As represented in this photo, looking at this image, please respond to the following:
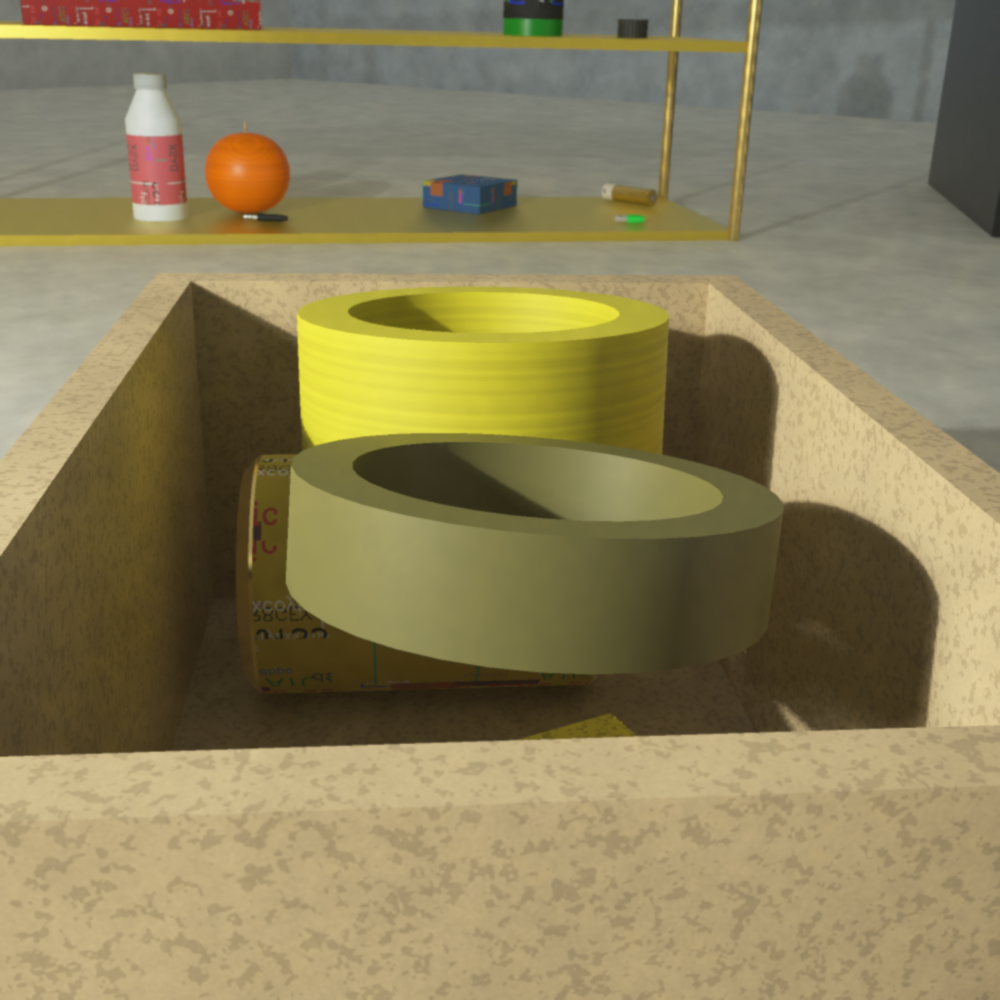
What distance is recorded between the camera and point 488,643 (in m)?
0.204

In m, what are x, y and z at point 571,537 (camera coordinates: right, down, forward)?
(0.012, 0.006, 0.199)

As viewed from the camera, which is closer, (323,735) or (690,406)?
(323,735)

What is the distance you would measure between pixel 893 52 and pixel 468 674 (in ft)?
8.873

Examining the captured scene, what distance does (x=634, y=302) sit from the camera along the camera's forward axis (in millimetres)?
356

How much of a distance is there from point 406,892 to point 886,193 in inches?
61.47

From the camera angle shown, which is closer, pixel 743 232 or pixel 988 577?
pixel 988 577

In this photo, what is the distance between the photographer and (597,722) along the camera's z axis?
307mm

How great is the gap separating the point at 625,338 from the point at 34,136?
6.242 ft

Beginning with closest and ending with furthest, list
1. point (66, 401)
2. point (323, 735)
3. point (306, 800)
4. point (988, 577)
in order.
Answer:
point (306, 800)
point (988, 577)
point (66, 401)
point (323, 735)

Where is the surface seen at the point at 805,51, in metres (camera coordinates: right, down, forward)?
(0.711, -1.044, 2.796)

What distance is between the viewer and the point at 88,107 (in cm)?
250.7

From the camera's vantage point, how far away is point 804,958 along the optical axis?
151mm

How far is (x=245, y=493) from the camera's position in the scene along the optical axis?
1.151 feet

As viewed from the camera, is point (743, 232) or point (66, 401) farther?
point (743, 232)

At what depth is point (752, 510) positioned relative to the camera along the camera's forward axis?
0.232m

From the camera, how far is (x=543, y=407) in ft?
0.970

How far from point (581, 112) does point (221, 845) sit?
2.735m

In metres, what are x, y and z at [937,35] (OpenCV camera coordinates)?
(0.956, -1.015, 2.625)

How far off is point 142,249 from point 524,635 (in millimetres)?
964

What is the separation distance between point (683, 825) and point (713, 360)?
0.933 ft

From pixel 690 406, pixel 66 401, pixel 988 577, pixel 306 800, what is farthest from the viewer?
pixel 690 406

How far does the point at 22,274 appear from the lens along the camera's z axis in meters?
0.966
